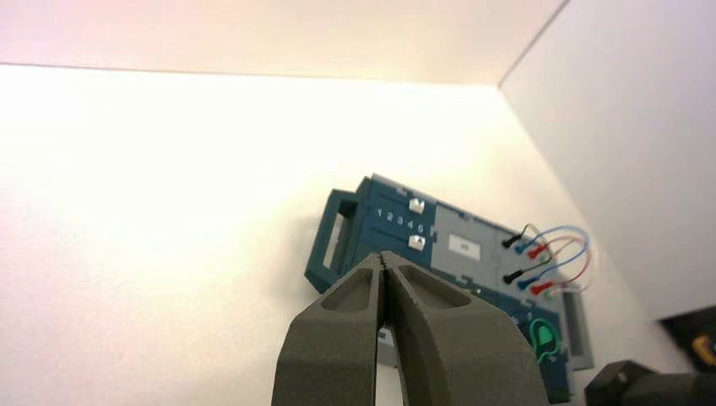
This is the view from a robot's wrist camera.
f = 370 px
[request] What is the distance between the camera and the white bottom slider at 417,243?
[reply] about 460 millimetres
[request] Identify the one closer to the camera: point 467,164 or point 73,94.
[reply] point 73,94
[request] Point 499,63 and point 257,375: which one is nearer to the camera?
[reply] point 257,375
[request] Need the farther of point 360,284 and point 456,73 from the camera.
[reply] point 456,73
[request] I want to know how far point 201,155 is from the camera.
[reply] about 480 millimetres
[request] How long would a straight line from point 499,63 to the white bottom slider at 417,243 be?
[reply] about 479 millimetres
[request] How far is point 467,164 from point 257,375?
[reply] about 469 millimetres
